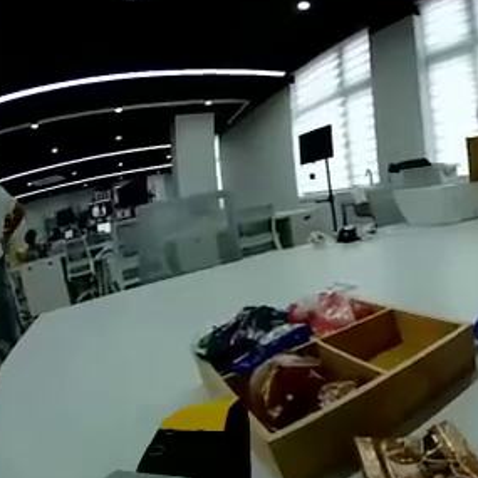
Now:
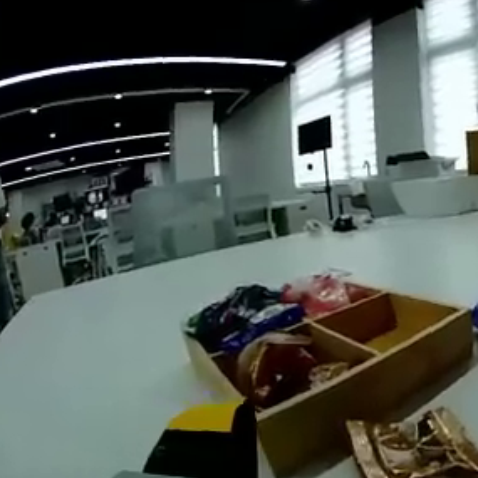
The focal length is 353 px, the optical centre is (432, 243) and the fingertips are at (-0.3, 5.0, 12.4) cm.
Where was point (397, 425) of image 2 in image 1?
[403, 440]
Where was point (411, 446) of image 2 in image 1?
[417, 460]
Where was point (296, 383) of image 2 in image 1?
[306, 402]
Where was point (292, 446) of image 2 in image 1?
[304, 463]
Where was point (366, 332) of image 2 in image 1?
[372, 350]
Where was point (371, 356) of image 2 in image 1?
[377, 374]
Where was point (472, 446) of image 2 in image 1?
[474, 459]
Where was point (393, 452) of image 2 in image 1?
[399, 466]
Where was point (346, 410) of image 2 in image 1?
[354, 427]
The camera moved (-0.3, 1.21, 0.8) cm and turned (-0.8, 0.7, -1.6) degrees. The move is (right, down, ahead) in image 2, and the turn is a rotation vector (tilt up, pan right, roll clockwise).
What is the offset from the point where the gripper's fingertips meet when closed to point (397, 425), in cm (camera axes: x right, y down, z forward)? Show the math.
In image 1: (403, 440)
Lens distortion: too large to triangulate
Depth ≈ 21.9 cm
Right of the camera ≈ -2.4 cm
Down from the camera ≈ 12.5 cm
Offset = (right, down, depth) − fingertips = (-2.4, 12.5, 21.9) − (-0.3, 5.0, 12.4) = (-2.1, 7.5, 9.5) cm
Is that point where the fingertips would close? no
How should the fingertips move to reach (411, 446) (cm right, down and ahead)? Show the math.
In image 1: (417, 460)
Lens distortion: too large to triangulate
Depth ≈ 18.0 cm
Right of the camera ≈ -1.2 cm
Down from the camera ≈ 11.8 cm
Offset = (right, down, depth) − fingertips = (-1.2, 11.8, 18.0) − (-0.3, 5.0, 12.4) = (-0.9, 6.8, 5.6) cm
Is that point where the fingertips would close? no
